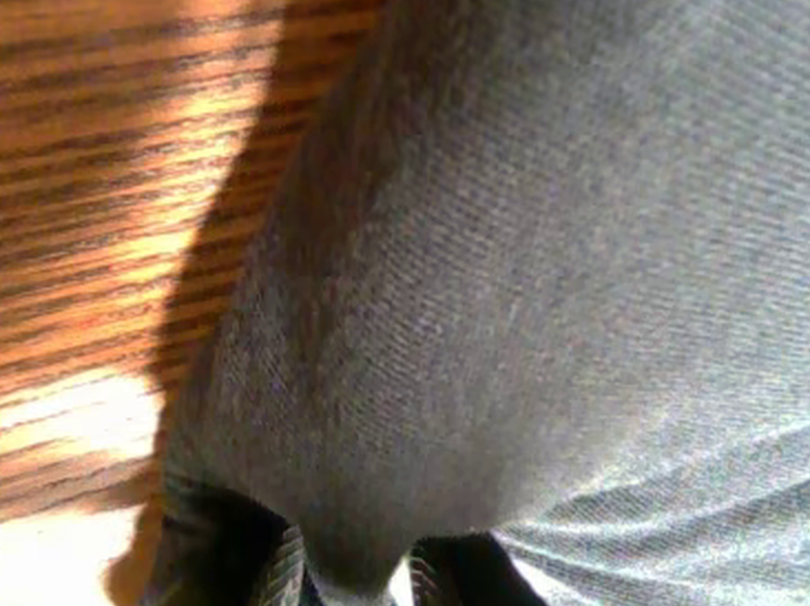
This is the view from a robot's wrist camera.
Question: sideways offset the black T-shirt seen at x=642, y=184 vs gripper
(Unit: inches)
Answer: Right: 1.2 inches.

